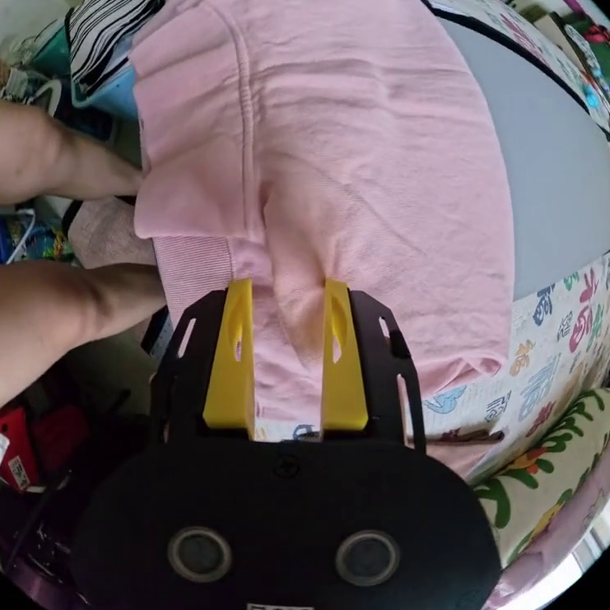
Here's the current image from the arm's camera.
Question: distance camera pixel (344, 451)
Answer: ~5.1 centimeters

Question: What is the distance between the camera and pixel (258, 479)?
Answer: ~4.5 centimeters

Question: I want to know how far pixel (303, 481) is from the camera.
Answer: ~4.5 centimeters

